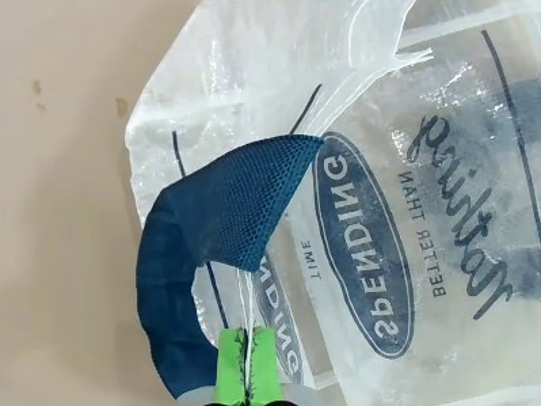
Question: Roughly how far is pixel [44, 351] from pixel [31, 59] in the actual scene? No need to be exact.
Answer: About 8 in.

Question: Compared with pixel [31, 59], is pixel [513, 133] closer to the camera? (yes/no)
Answer: Yes.

Question: In this picture, how far from the camera is pixel [65, 131]? No need to be exact.
Answer: About 12 in.

Question: What's the 3D distance pixel [115, 23] to pixel [513, 133]? No need to be exact.
Answer: About 11 in.

Question: is pixel [538, 285] further away than 4 in from cam
(yes/no)
Answer: Yes.

Question: Could you estimate how far pixel [115, 23] is from the camera? No need to be exact.
Answer: About 13 in.

Question: please estimate depth for pixel [44, 351]
No need to be exact.
Answer: About 11 in.

